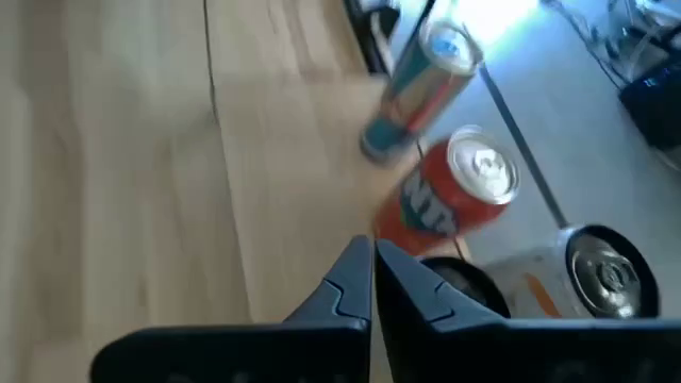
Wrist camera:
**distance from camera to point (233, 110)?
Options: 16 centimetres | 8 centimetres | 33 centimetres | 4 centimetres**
33 centimetres

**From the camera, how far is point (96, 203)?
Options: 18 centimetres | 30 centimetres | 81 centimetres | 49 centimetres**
30 centimetres

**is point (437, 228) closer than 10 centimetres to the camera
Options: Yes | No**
No

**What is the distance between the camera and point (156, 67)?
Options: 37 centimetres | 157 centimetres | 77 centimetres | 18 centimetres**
37 centimetres

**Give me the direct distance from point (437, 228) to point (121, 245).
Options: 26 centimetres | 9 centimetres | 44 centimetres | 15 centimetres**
26 centimetres

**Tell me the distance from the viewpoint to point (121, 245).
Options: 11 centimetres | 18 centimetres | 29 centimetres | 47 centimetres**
29 centimetres

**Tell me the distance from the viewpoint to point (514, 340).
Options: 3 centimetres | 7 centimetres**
3 centimetres

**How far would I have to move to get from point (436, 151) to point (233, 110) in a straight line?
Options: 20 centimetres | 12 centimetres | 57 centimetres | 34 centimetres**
20 centimetres

